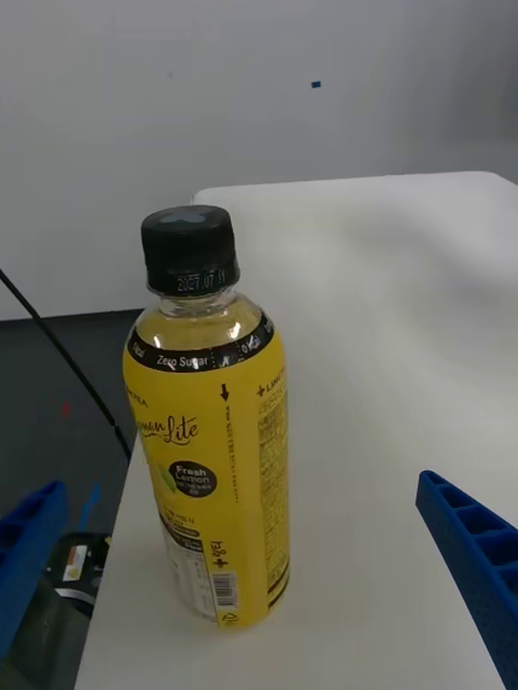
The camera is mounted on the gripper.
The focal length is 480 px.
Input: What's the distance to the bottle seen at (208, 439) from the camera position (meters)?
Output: 0.16 m
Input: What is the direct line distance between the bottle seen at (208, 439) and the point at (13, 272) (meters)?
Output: 1.95 m
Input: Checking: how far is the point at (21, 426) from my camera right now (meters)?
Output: 1.46 m
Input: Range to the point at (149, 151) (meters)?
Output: 1.66 m
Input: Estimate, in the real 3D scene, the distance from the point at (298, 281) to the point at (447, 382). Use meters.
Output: 0.24 m
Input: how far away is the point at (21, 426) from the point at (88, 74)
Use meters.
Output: 1.15 m
